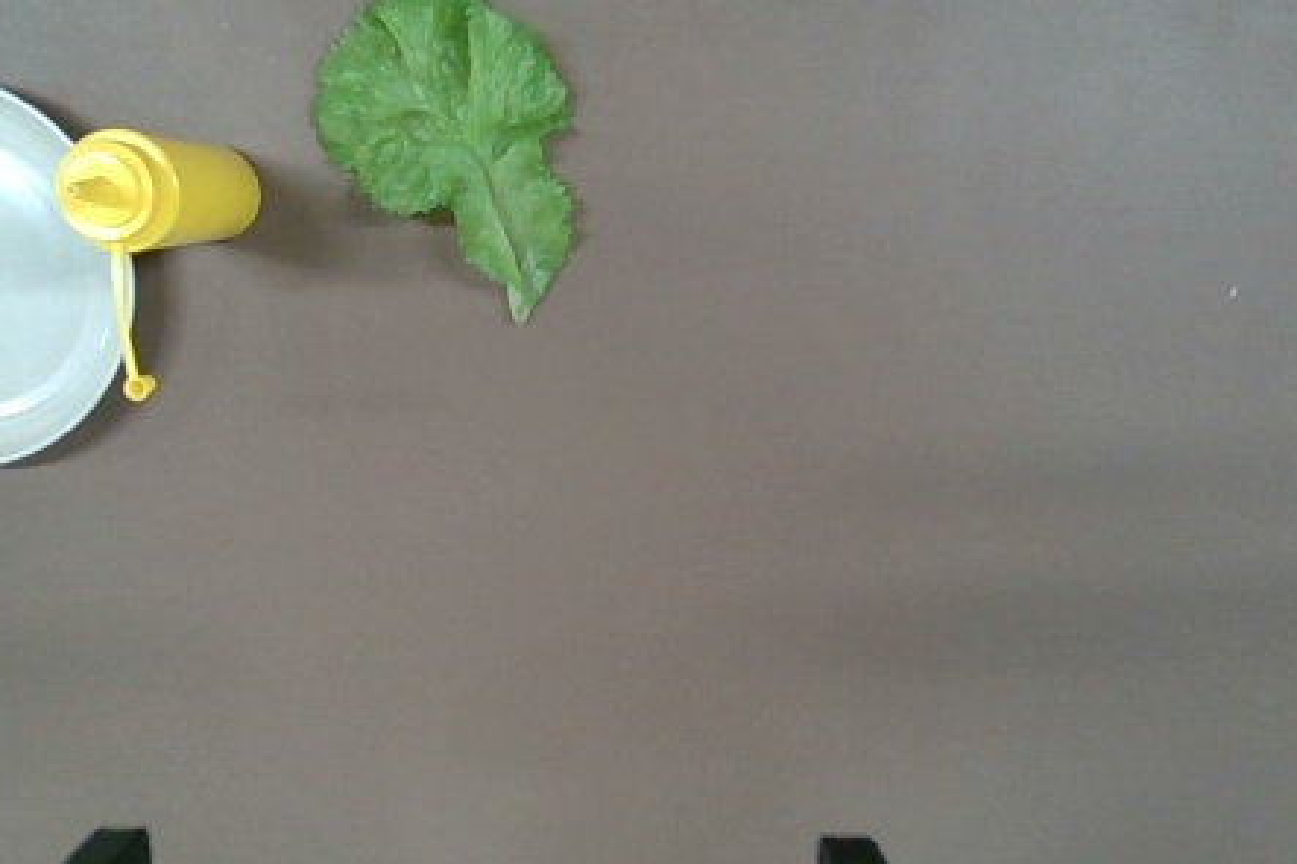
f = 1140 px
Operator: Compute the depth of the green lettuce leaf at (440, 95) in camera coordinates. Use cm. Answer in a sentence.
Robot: The camera is separated from the green lettuce leaf at (440, 95) by 56.1 centimetres.
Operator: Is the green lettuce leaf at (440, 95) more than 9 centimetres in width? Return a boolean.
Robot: True
